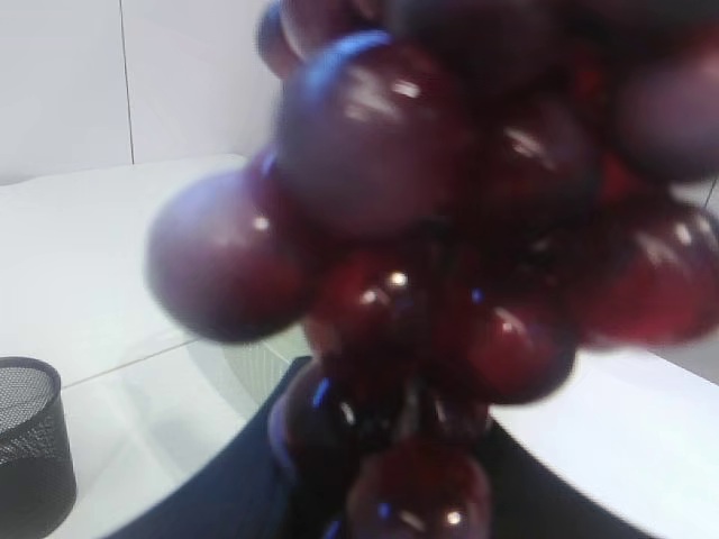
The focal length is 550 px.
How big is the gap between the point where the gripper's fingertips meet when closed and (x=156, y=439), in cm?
40.8

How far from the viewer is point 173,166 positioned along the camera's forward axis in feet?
3.56

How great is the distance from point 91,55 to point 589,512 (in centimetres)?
106.7

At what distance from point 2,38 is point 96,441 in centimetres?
70.4

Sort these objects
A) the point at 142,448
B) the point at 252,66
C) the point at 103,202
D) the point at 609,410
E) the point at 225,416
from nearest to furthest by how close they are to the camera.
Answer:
the point at 142,448
the point at 225,416
the point at 609,410
the point at 103,202
the point at 252,66

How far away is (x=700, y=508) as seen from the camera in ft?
1.50

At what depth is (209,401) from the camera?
515mm

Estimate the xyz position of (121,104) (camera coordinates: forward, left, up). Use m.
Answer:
(1.014, 0.433, 0.267)

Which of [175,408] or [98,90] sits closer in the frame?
[175,408]

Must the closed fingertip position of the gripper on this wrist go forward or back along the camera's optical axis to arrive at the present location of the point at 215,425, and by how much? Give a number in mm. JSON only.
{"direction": "forward", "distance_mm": 368}

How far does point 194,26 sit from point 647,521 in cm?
102.8

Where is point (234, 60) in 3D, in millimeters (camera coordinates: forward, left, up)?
(1122, 253, 387)

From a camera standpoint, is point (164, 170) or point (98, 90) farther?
point (164, 170)

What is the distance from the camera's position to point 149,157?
1090 millimetres

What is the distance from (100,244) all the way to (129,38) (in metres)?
0.42

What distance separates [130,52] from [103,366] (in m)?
0.66

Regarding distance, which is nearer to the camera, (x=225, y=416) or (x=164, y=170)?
(x=225, y=416)

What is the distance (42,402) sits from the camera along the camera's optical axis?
0.40 m

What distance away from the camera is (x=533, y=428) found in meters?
0.53

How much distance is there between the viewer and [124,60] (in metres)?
0.99

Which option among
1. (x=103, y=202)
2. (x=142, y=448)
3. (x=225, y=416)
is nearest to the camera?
(x=142, y=448)

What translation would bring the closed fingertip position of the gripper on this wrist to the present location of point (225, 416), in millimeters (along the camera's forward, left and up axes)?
(379, 123, -113)

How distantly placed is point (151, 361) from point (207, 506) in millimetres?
534

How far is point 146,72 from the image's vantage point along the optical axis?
1.02m

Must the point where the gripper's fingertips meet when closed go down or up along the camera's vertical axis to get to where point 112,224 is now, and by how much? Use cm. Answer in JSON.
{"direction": "up", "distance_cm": 7.7}

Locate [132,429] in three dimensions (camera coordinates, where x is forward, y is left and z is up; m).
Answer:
(0.476, 0.194, -0.152)

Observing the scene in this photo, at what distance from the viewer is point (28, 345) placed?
0.56 meters
